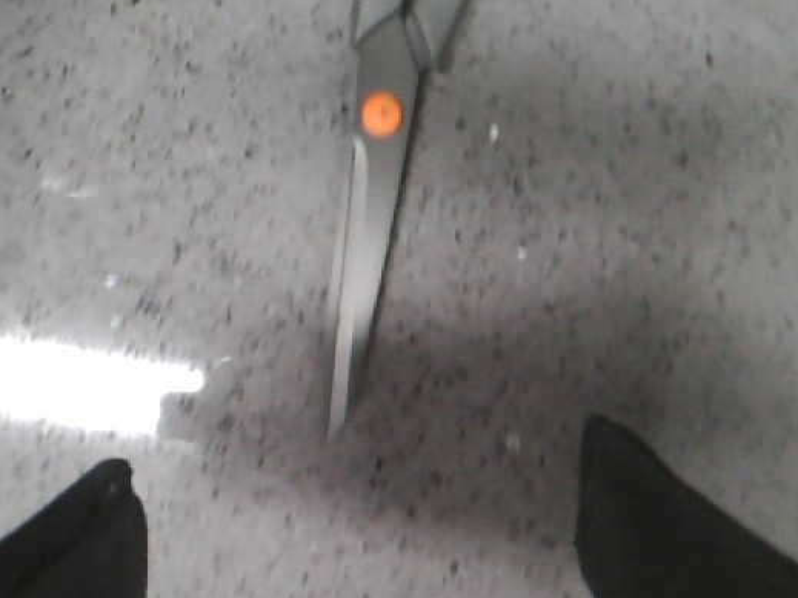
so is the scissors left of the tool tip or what No.
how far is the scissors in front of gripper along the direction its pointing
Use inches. 4.2 in.
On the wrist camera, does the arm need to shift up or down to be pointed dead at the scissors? Up.
